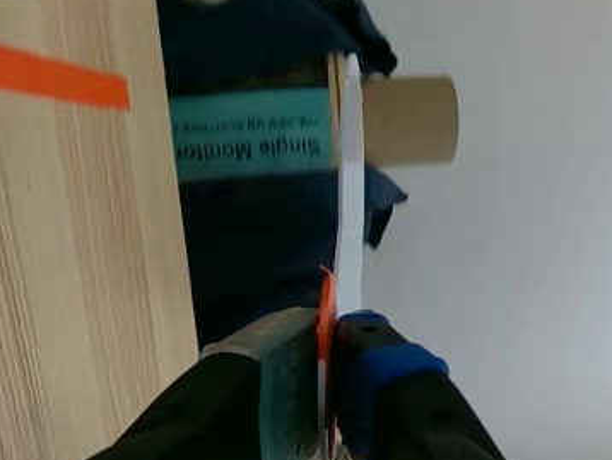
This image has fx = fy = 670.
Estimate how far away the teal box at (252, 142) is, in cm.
53.3
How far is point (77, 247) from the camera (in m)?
0.345
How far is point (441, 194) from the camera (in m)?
1.243
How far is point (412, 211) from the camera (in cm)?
129.0
